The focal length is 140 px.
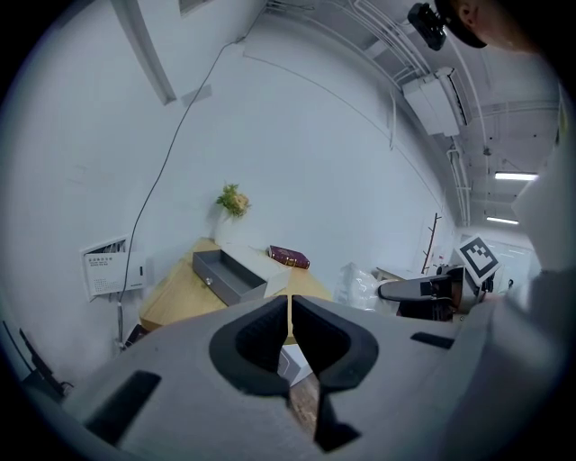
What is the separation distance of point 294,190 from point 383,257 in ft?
4.061

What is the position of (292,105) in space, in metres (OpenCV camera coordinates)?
(0.039, -0.888, 0.774)

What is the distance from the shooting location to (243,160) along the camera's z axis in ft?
2.398

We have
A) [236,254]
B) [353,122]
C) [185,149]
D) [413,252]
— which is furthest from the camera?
[413,252]

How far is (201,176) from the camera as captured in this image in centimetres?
66.1

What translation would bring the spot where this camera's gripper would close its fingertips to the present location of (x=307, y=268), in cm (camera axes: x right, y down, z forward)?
(10.5, 17.1, 64.2)

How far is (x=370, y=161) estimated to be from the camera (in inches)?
41.92

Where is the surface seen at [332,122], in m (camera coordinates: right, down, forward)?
(0.361, -0.863, 0.892)

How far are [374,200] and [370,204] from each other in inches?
3.28

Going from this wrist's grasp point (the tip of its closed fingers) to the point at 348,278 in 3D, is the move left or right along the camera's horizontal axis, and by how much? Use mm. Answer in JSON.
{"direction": "right", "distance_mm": 95}

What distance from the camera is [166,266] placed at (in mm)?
644

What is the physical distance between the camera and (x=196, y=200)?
67.1 cm

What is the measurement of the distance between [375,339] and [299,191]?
877 mm

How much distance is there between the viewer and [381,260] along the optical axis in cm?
128.7

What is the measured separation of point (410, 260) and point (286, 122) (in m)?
2.364

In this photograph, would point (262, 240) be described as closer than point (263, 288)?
No

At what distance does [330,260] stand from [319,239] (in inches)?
8.62

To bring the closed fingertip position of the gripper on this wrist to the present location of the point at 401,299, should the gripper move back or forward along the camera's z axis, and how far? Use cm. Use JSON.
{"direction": "forward", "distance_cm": 3.7}

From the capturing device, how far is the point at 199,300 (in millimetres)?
282

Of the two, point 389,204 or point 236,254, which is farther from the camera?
point 389,204

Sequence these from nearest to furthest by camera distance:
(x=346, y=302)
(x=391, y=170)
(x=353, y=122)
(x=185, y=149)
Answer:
(x=346, y=302), (x=185, y=149), (x=353, y=122), (x=391, y=170)

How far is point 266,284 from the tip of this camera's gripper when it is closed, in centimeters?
28.0

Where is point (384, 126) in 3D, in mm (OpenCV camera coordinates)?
(1105, -1174, 1124)

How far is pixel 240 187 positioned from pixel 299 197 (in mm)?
372

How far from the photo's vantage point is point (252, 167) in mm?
754

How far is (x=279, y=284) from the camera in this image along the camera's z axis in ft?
1.406

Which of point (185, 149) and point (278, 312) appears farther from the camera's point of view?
point (185, 149)
